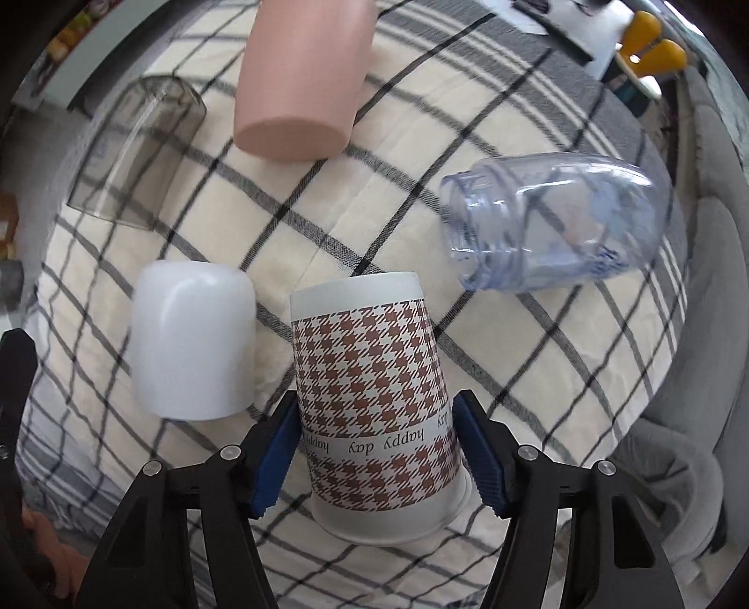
depth at the houndstooth paper cup at 374,402: 8 centimeters.
the houndstooth paper cup at 374,402 aperture needed: 5 centimeters.
distance between the white cup at 194,339 and the houndstooth paper cup at 374,402: 8 centimeters.
